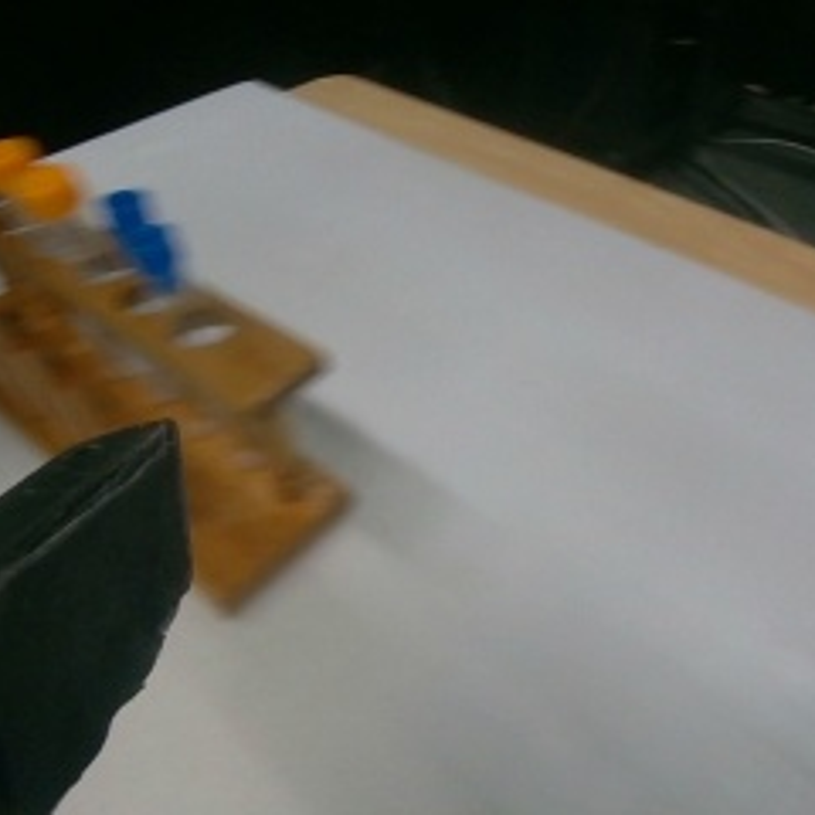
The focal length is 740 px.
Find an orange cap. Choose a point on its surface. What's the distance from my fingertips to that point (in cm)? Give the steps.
Where the fingertips would meet: at (529, 450), depth ≈ 11.2 cm
Orange cap: at (45, 195), depth ≈ 25.1 cm
Ahead = object depth - fingertip depth = 25.1 - 11.2 = 13.9 cm
Right of the fingertips ≈ -15.5 cm
Down from the fingertips ≈ -7.9 cm
Straight-line distance = sqrt(ahead^2 + right^2 + down^2) = sqrt(13.9^2 + (-15.5)^2 + (-7.9)^2) = 22.3 cm
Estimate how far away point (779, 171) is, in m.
1.78
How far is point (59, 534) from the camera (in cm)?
6.3
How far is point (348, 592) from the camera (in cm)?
28.2
